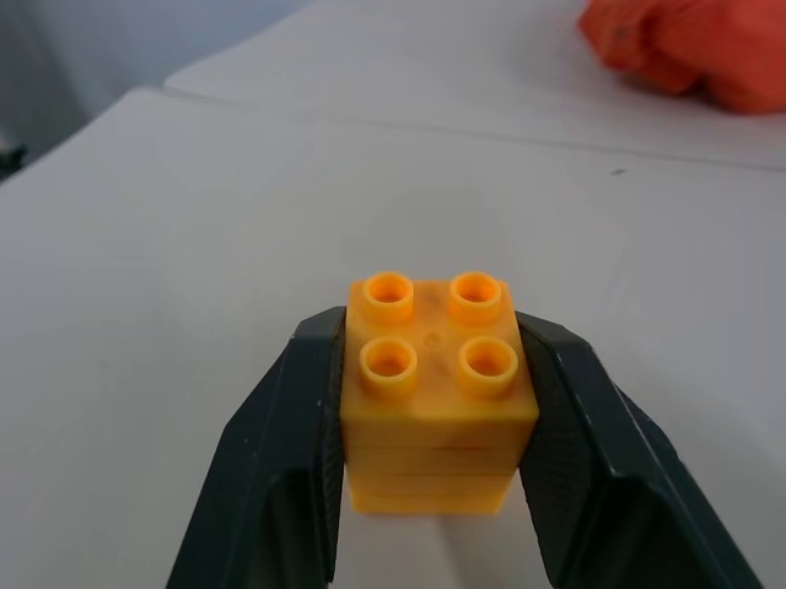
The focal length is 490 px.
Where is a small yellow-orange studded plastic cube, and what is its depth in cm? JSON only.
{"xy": [437, 393], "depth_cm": 7.6}
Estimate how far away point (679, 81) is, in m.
0.24
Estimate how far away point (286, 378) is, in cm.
7.0
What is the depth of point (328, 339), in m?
0.08
